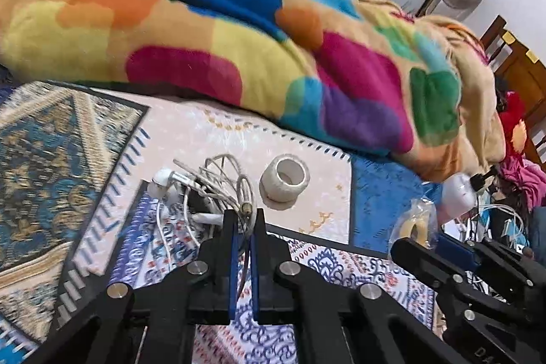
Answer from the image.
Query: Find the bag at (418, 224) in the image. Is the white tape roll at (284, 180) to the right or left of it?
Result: left
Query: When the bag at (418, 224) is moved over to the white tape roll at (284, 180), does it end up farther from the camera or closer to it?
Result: farther
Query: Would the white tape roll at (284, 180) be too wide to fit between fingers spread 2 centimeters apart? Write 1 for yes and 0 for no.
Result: 1
